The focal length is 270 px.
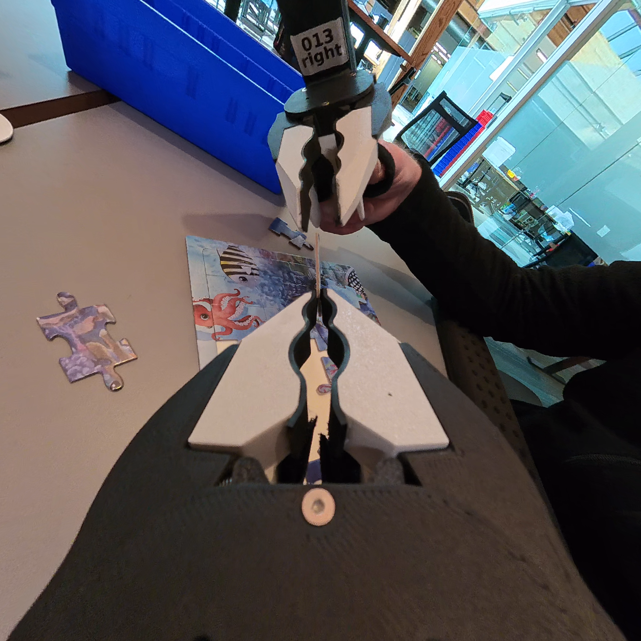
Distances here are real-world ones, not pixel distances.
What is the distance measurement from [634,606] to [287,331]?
378 mm

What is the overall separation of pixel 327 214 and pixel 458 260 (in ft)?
0.673

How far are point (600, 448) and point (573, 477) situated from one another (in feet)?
0.134

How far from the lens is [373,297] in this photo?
0.368m

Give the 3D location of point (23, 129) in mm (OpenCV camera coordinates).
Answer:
(-253, -162, 229)

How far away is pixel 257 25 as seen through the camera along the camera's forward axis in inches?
166.71

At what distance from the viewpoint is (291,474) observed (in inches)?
7.18

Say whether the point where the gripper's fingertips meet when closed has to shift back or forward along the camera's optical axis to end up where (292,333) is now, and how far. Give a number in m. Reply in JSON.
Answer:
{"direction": "back", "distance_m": 0.052}

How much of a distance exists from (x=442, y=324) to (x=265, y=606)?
0.415 metres

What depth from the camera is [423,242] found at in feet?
1.125

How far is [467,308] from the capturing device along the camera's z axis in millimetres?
399

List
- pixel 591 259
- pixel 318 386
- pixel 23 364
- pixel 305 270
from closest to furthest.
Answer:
pixel 23 364 → pixel 318 386 → pixel 305 270 → pixel 591 259

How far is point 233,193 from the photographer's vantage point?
33.4cm

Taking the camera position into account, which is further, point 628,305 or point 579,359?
point 579,359

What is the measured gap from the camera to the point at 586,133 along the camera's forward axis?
9.552 ft

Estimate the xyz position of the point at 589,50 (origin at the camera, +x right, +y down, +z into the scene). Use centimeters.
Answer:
(285.1, -286.1, 285.1)

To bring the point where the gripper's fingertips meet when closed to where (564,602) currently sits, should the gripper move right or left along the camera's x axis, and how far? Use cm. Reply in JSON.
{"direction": "right", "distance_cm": 3.8}

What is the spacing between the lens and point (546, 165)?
125.95 inches

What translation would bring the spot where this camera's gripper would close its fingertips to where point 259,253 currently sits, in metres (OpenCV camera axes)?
(-0.067, -0.058, 0.144)

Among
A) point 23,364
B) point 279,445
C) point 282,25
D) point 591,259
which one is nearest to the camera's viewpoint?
point 279,445

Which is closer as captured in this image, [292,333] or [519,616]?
[519,616]

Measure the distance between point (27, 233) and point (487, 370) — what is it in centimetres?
48.9

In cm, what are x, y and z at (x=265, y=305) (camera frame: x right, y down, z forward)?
(-5.3, -1.4, 25.6)

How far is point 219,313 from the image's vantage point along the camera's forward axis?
22.6 centimetres

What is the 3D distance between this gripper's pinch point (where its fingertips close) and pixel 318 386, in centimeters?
11.1

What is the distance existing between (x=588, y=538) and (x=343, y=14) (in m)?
0.485

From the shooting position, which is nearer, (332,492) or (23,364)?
(332,492)
